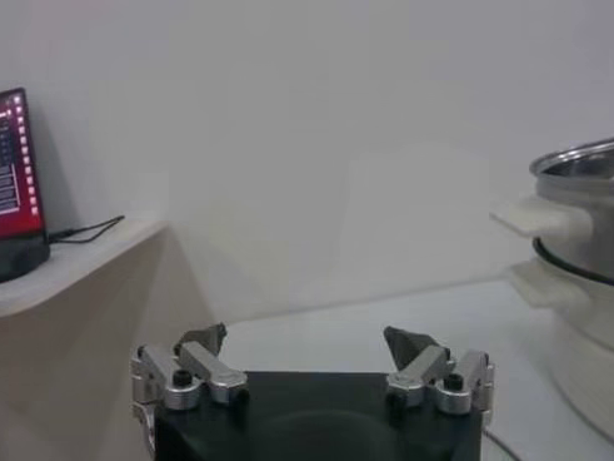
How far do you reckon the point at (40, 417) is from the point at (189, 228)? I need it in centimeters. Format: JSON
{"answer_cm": 51.5}
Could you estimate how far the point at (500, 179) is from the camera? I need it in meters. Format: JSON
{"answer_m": 0.621}
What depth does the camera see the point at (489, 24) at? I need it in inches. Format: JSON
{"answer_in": 23.1}
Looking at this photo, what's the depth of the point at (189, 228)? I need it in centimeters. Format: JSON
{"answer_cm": 68.3}
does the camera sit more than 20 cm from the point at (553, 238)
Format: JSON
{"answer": true}
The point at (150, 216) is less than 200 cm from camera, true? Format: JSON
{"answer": true}
